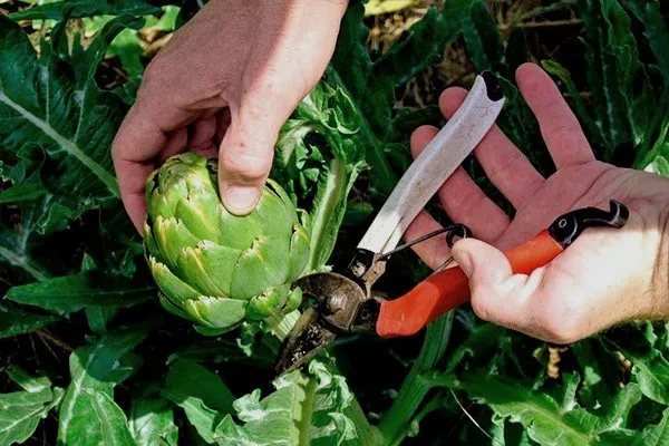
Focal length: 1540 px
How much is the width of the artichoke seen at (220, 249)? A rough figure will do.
89 mm.
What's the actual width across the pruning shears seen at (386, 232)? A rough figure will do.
71 mm.
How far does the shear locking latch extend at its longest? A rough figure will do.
43 mm.
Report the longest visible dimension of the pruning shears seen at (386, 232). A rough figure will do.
198 mm.
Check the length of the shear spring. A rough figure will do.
59 mm.
